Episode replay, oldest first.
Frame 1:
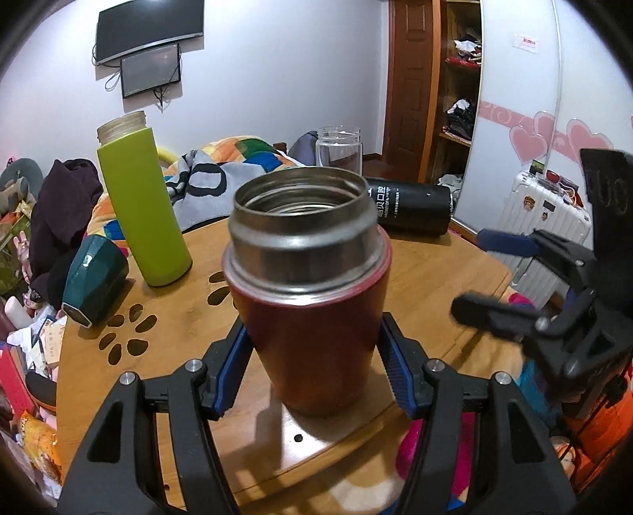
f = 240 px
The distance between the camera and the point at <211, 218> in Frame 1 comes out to 425 mm.
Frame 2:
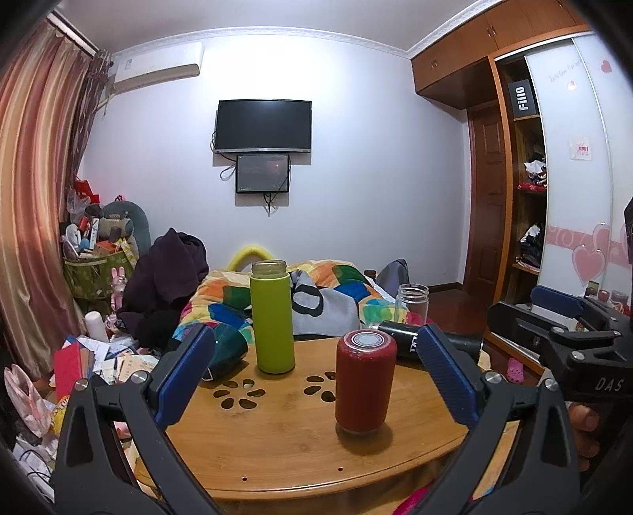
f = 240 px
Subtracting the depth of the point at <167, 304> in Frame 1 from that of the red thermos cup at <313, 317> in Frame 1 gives -142 mm.
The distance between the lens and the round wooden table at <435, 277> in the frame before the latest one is 225 mm.
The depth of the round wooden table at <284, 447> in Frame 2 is 208 mm.
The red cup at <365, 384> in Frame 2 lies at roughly 201 mm from the camera.
